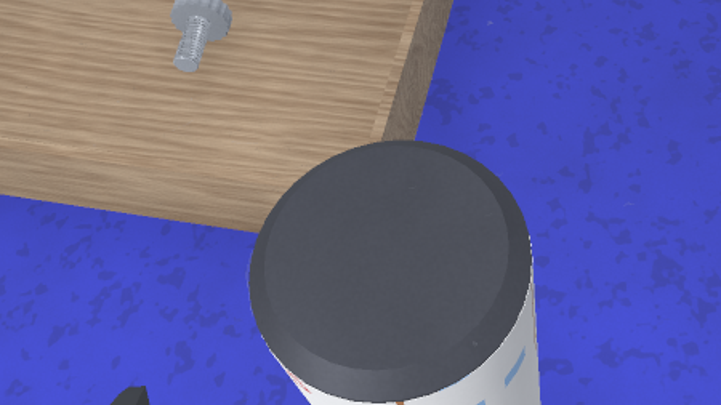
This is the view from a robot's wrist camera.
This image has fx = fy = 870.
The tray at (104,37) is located 309 millimeters from the end effector's fingertips.
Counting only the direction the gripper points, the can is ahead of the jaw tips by 32 millimeters.
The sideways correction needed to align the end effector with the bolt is 97 millimeters to the left.
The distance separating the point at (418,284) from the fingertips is 40 millimeters.
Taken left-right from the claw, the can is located 6 millimeters to the left.
